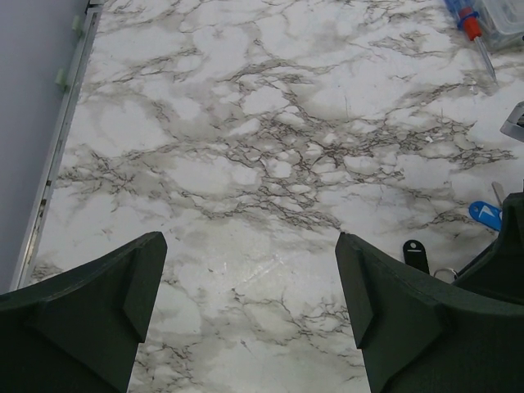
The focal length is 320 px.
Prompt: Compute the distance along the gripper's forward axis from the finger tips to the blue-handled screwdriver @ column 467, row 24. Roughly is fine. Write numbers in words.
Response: Thirty-three centimetres

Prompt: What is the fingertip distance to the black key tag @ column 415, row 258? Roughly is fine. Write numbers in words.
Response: Twenty-four centimetres

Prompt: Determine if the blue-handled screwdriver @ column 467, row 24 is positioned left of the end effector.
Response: Nope

